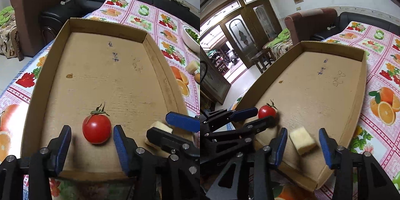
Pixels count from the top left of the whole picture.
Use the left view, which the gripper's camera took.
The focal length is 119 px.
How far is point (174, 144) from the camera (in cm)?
8.3
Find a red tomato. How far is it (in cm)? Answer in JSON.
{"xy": [97, 129], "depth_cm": 11.7}
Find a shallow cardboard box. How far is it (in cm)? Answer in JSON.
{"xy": [155, 52], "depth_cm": 21.8}
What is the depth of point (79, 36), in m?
0.25
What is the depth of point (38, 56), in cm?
21.6
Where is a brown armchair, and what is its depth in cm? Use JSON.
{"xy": [36, 10], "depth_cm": 88.2}
